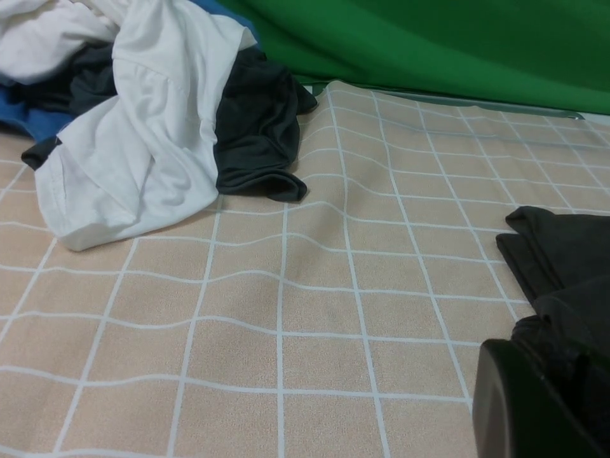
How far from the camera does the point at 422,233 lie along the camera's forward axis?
1.424 ft

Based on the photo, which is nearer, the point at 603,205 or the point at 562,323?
the point at 562,323

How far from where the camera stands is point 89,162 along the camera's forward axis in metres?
0.418

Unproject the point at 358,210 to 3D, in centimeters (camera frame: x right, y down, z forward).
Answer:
(4.2, -1.4, 45.3)

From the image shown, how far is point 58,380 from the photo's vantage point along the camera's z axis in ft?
0.971

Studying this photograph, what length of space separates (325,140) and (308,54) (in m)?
0.136

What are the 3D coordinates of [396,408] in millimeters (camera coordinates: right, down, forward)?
(47, 93, 296)

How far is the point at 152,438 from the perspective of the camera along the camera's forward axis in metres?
0.272

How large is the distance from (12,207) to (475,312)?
33.3 centimetres

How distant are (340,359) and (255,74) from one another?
290 mm

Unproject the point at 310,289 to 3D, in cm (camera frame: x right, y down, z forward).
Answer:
(0.3, 3.9, 36.9)

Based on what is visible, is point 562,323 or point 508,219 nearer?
point 562,323

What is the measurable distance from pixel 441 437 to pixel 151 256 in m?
0.214

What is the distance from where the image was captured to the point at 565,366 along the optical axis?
100 mm

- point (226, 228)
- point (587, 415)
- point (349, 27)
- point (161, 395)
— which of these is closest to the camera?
point (587, 415)

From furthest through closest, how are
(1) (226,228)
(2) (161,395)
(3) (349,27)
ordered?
(3) (349,27) → (1) (226,228) → (2) (161,395)

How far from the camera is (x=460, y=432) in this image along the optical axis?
11.23 inches

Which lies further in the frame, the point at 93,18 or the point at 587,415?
the point at 93,18

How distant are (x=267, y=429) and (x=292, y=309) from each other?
0.288 ft

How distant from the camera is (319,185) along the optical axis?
0.467m

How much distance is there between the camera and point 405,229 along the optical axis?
436 mm

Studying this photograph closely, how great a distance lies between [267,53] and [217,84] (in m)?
0.150

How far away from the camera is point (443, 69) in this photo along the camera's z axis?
632 millimetres
